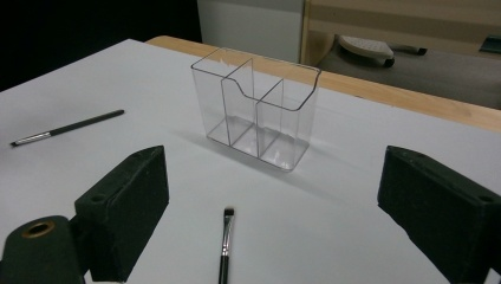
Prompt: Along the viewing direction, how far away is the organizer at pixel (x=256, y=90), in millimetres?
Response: Around 308 mm.

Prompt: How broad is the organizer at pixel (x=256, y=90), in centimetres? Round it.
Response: Roughly 13 cm.

